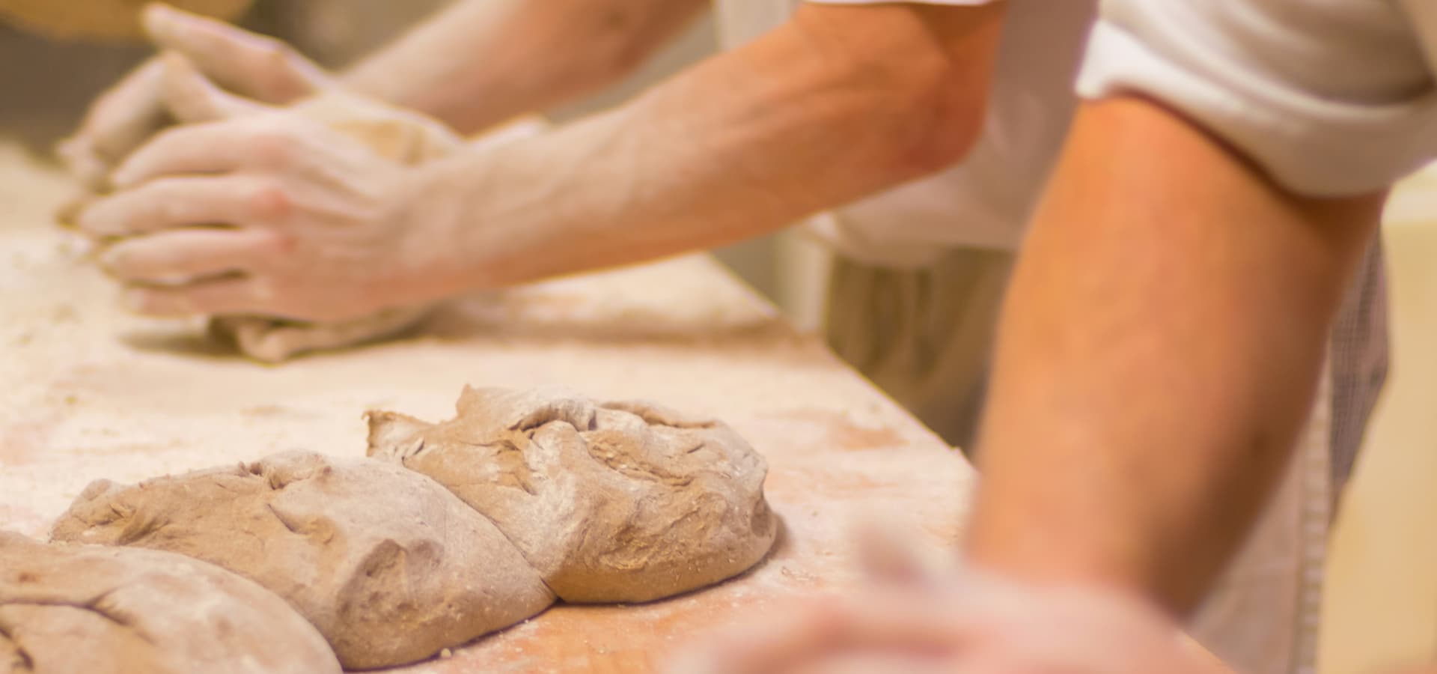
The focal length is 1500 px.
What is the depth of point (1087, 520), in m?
0.474
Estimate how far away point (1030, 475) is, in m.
0.484
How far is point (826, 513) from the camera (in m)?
0.709
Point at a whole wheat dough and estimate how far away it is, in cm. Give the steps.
Location: (332, 548)
Edges: (87, 492), (552, 600)
Size in pixels = √((552 - 87)² + (600 - 492)²) = 477 px
Actual size ≈ 19.0 cm
Depth = focal length × actual size / size in pixels = 1500 × 19.0 / 477 = 59.7 cm
